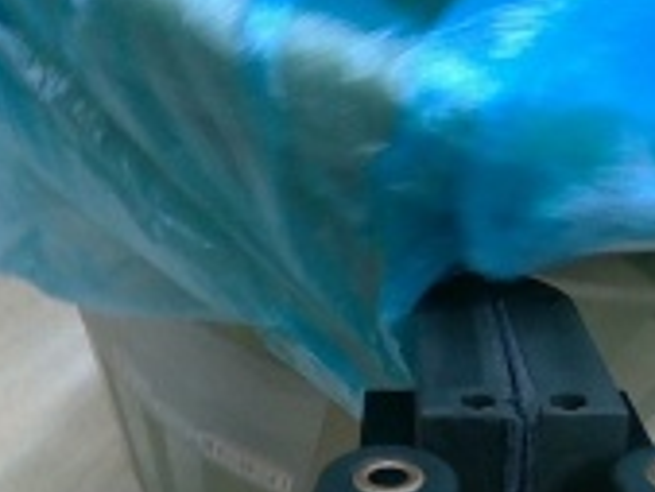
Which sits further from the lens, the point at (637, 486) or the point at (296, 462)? point at (296, 462)
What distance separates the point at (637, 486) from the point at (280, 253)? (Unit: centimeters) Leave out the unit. 6.8
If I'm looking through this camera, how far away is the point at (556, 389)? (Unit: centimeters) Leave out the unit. 8.2
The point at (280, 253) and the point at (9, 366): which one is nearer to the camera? point at (280, 253)
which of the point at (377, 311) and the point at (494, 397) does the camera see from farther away point at (377, 311)
